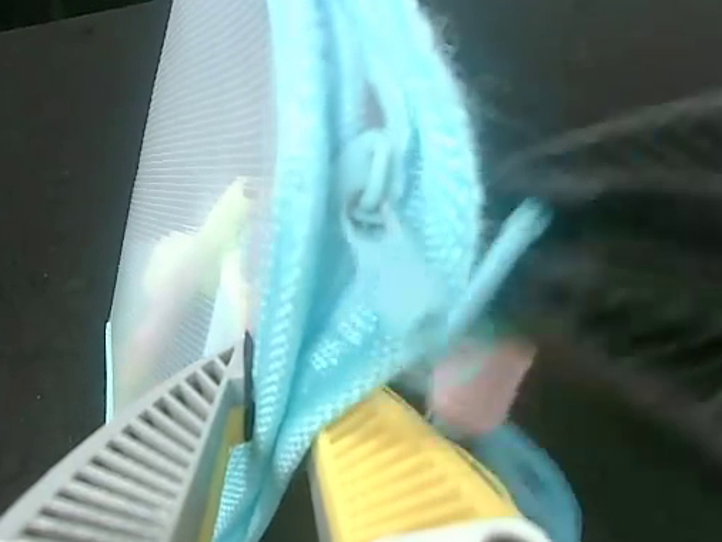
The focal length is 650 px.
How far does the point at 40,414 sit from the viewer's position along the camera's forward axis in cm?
25.6

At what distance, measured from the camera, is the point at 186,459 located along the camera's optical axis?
8.9 cm

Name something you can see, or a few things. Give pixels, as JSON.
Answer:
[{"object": "side panel", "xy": [184, 271]}]

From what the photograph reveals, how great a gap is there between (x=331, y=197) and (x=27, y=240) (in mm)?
257

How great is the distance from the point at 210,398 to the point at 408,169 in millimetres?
49

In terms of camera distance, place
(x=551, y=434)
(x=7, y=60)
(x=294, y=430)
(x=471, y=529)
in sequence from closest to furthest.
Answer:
(x=471, y=529) → (x=294, y=430) → (x=551, y=434) → (x=7, y=60)

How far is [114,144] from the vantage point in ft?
1.130

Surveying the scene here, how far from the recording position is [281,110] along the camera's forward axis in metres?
0.101

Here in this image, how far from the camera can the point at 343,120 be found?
0.102 meters

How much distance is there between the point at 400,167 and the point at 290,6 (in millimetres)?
33

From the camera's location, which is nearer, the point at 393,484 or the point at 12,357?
the point at 393,484

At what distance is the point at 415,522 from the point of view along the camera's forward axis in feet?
0.270

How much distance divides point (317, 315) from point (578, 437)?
185 millimetres

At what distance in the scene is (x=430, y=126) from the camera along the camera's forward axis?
99mm

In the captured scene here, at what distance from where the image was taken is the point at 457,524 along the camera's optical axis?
8.1cm

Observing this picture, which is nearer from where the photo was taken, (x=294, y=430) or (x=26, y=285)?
(x=294, y=430)

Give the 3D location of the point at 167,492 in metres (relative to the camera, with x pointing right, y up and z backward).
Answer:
(-0.025, -0.028, -0.083)

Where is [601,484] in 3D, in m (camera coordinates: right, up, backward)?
(0.087, -0.077, -0.249)
